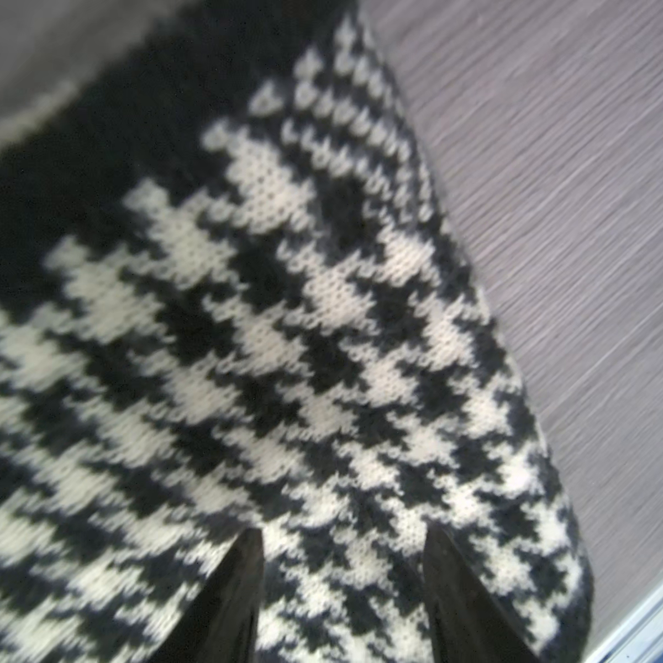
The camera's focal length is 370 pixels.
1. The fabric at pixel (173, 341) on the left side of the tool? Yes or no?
yes
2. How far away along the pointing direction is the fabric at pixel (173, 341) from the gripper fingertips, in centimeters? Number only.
1.8
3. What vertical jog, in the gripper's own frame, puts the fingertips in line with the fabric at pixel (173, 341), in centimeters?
up: 4.5
